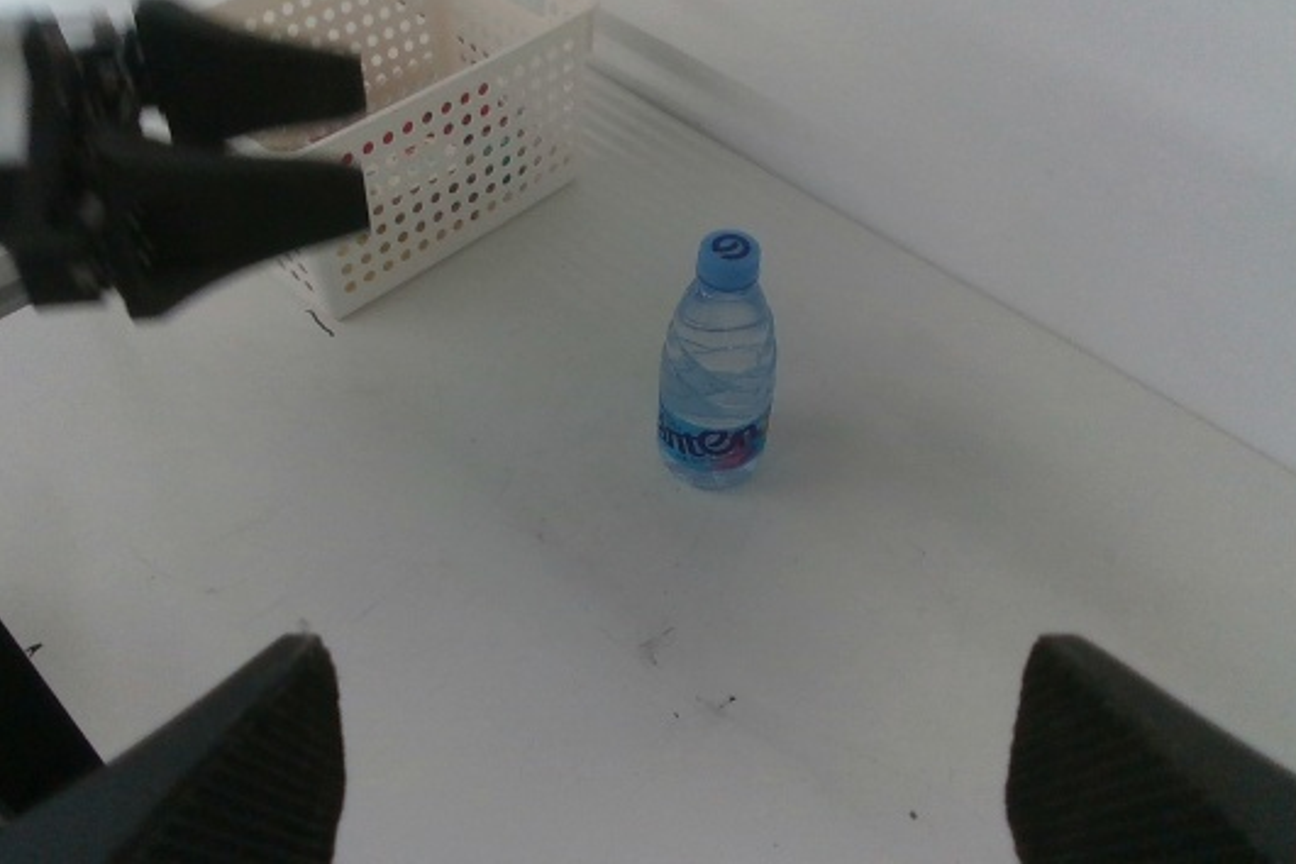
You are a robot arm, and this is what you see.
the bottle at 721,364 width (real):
0.062 m.
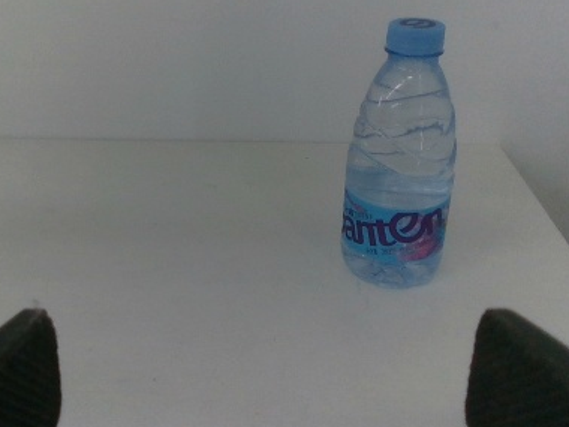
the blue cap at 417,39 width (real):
0.031 m.
